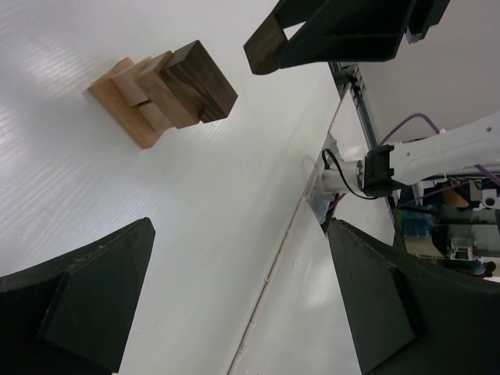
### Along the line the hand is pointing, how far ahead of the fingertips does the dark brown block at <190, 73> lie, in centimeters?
Along where the gripper points, the separation between its tips and the dark brown block at <190, 73> is 13.9 centimeters.

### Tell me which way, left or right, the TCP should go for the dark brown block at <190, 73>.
In the photo, the dark brown block at <190, 73> is found to the left of the gripper.

